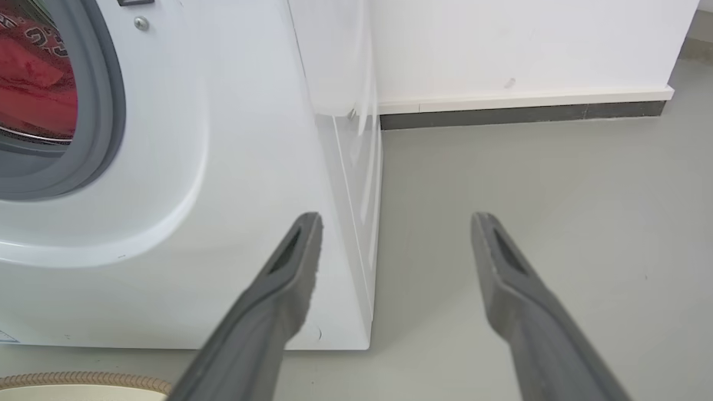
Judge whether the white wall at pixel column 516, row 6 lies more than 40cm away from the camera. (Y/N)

Y

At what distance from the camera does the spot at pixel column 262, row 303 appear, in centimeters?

8.0cm

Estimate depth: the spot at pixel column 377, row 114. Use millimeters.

826mm

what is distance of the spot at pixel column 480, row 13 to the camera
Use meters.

0.739m

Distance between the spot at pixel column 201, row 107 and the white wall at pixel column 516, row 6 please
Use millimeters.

693mm

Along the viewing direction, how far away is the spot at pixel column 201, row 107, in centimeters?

27.4cm

